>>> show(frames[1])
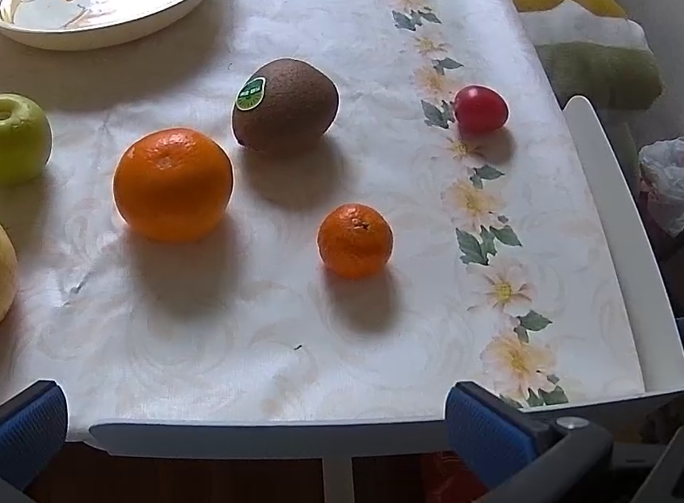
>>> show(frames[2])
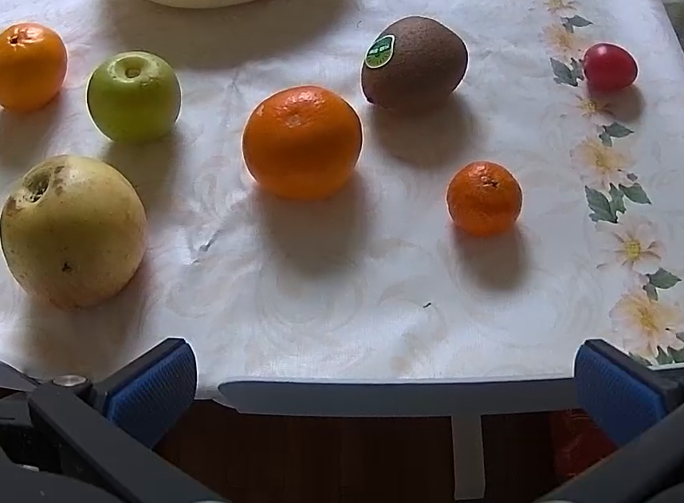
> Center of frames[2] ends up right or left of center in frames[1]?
Left
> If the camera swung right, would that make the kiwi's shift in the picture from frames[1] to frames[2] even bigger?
No
